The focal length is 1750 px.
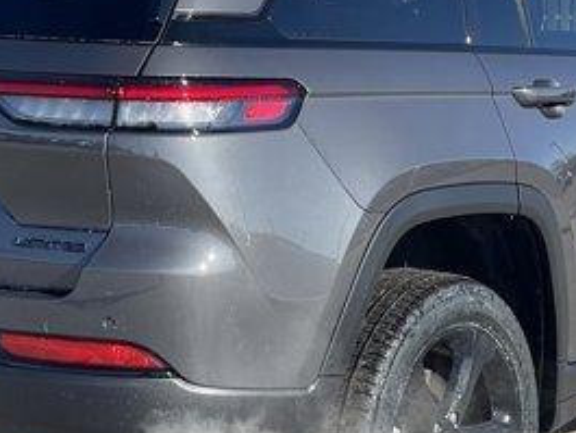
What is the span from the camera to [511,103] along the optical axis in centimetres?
438

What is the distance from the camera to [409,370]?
4076 mm

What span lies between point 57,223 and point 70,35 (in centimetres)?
41

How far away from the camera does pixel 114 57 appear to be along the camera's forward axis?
3695 mm

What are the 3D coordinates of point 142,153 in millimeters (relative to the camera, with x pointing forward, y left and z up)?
(3630, 302, 131)

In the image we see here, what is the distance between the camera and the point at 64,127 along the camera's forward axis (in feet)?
12.1

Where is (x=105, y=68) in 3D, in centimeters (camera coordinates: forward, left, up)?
(368, 39, 31)

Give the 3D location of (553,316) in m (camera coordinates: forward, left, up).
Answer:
(4.59, -0.70, -0.26)

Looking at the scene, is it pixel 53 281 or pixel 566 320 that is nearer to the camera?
pixel 53 281

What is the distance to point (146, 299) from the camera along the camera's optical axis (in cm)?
365

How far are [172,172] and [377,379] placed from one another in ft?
2.38

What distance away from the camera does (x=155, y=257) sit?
3648mm

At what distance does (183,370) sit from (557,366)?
1.32 m

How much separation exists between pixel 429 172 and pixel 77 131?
88 cm

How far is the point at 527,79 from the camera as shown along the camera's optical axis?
445 cm

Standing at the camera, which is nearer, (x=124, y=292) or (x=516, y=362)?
(x=124, y=292)

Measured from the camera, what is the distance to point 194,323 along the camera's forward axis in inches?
145

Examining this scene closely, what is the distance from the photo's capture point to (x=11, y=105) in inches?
147

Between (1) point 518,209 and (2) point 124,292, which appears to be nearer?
(2) point 124,292

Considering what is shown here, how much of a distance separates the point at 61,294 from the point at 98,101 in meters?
0.42

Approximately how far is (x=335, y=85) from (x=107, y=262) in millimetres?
670
